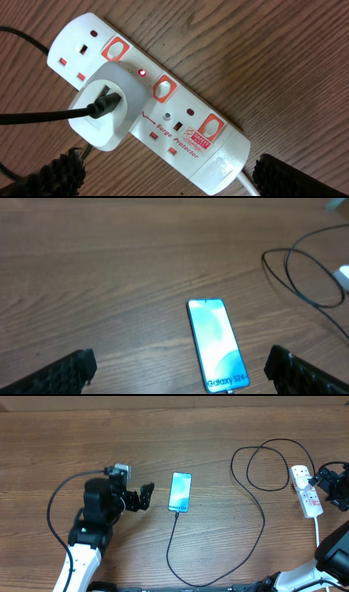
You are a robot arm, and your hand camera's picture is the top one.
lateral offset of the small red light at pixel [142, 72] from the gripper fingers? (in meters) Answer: 0.027 meters to the left
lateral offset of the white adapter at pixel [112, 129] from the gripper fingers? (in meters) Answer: 0.044 meters to the left
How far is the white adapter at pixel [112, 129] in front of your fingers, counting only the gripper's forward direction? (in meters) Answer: 0.035 meters
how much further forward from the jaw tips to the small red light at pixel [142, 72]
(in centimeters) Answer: 7.7 centimeters
